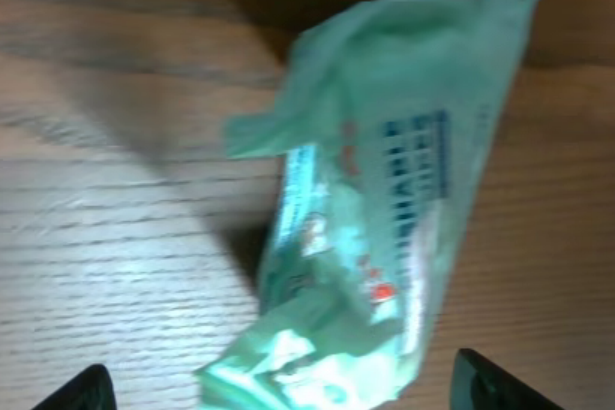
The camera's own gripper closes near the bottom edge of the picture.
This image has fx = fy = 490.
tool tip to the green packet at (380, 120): 5.7 cm
